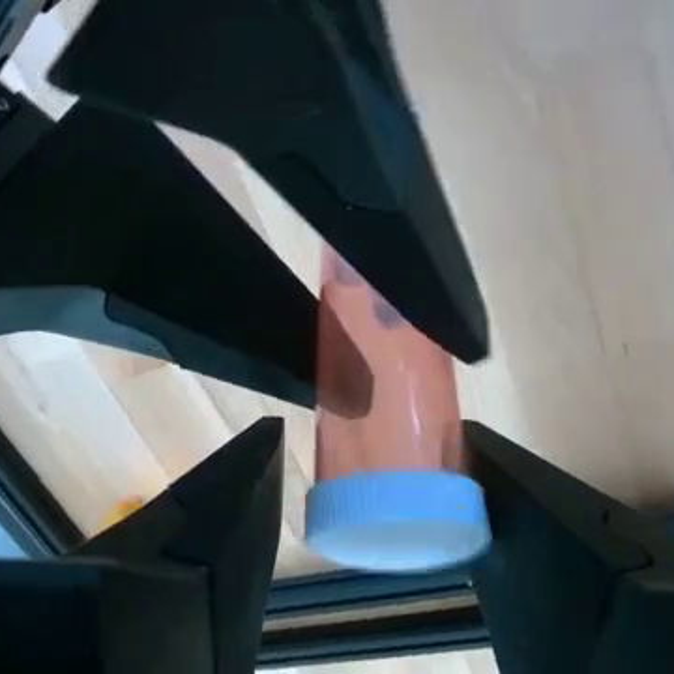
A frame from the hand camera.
(1) fingertips to the white cap at (399, 519) under 5.5 centimeters? (Y/N)
Solution: Y
